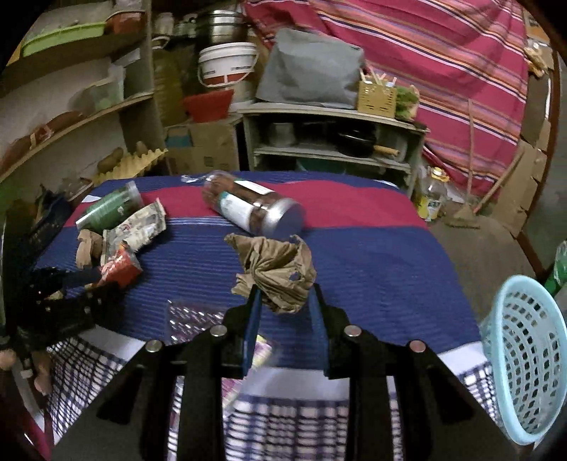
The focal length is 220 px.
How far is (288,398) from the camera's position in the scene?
0.435 ft

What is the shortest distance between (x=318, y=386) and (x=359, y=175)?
1.102 metres

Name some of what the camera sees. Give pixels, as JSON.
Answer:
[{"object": "blue basket", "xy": [524, 355]}]

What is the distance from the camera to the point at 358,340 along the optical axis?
72 mm

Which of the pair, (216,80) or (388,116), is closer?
(388,116)

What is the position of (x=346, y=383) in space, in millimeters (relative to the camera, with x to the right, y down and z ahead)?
(49, 120, 139)

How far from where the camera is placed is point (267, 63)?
805 mm

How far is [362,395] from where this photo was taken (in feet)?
0.154

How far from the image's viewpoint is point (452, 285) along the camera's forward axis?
0.193 m

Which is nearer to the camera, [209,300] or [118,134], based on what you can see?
[209,300]

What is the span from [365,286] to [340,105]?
32.69 inches

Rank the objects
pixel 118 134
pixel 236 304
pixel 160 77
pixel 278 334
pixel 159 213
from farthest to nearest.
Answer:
1. pixel 118 134
2. pixel 160 77
3. pixel 159 213
4. pixel 236 304
5. pixel 278 334

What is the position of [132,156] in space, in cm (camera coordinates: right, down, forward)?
(-70.1, -34.9, 78.1)

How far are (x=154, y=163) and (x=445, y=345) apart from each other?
98.6 cm

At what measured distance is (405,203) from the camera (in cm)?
31.6

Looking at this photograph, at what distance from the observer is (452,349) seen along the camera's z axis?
0.137m

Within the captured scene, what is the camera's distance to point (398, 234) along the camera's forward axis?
25.6cm

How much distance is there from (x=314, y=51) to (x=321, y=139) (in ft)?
1.442
